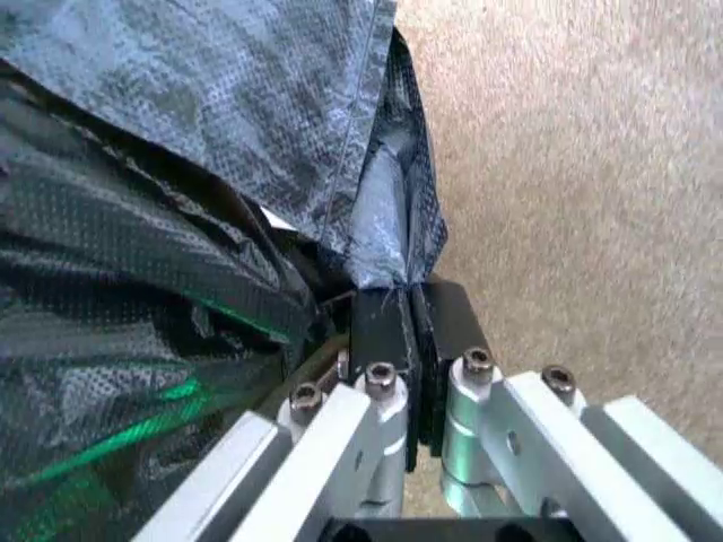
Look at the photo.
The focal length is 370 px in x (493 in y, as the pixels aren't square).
### Can you estimate how far the surface at 414,346 is from the surface at 694,97?
Approx. 12.2 inches.

### Do you think the surface at 627,366 or the surface at 593,81 is closer to the camera?
The surface at 627,366.

### how far the surface at 706,329 from the surface at 593,81
Approx. 6.4 inches.

### Depth to the surface at 694,97, please.
Approx. 10.6 inches.

### Between the surface at 414,346 and the surface at 653,174, which is at greater depth?
The surface at 653,174.

